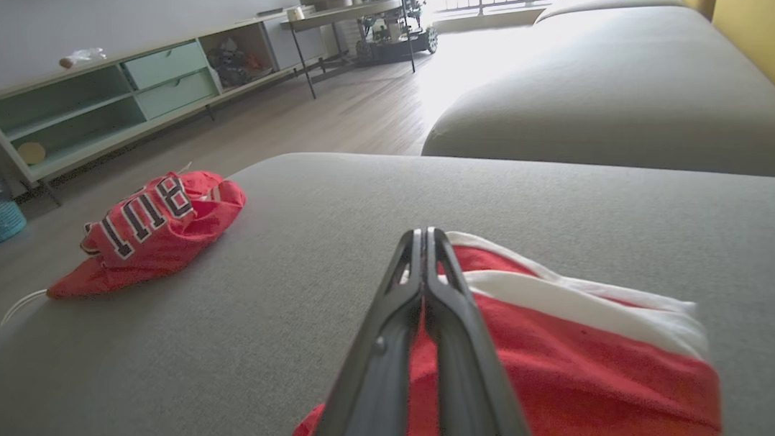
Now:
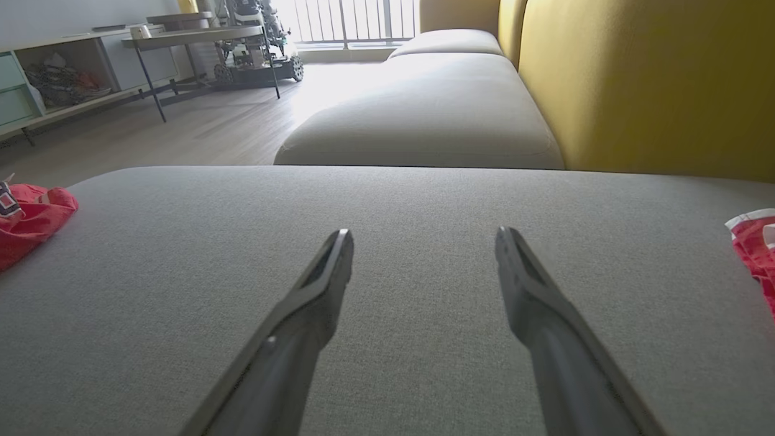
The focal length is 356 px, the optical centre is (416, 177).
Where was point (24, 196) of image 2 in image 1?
[199, 186]
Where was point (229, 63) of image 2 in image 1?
[369, 39]
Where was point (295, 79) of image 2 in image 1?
[430, 51]
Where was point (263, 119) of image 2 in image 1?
[400, 94]
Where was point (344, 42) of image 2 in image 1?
[480, 7]
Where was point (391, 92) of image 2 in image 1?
[555, 63]
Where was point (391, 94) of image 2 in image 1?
[556, 65]
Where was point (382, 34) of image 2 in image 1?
out of view
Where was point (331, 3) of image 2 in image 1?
out of view
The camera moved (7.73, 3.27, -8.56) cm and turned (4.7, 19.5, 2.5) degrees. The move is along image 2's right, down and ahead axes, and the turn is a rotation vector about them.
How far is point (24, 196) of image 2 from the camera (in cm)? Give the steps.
In image 1: (199, 186)
Lens distortion: too large to triangulate
Depth ≈ 35.6 cm
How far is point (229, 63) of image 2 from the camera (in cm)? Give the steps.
In image 1: (369, 39)
Lens distortion: small
Without the rotation = (369, 39) rotated by (-4.7, -19.5, -2.5) degrees = (232, 63)
Shift in x = 232 − 229 = 3 px, too small to triangulate
Depth ≈ 241.2 cm
